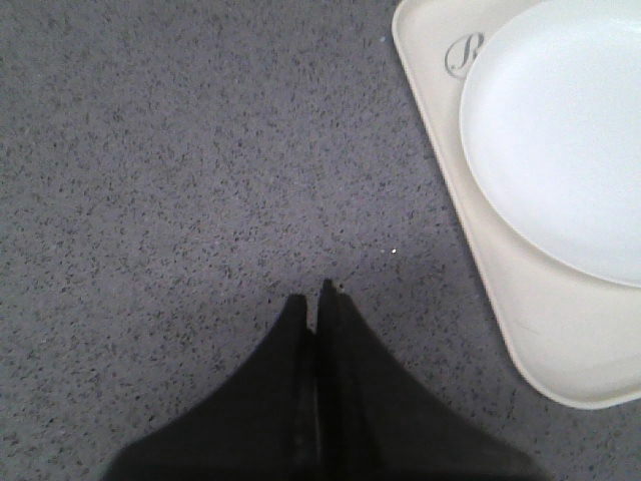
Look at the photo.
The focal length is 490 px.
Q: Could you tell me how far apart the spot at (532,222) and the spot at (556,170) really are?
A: Approx. 0.037 metres
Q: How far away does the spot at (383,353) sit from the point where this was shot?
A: Approx. 0.090 metres
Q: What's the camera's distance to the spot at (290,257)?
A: Approx. 0.284 metres
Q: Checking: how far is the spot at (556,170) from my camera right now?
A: Approx. 0.287 metres
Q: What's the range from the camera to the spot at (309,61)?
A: Approx. 0.335 metres
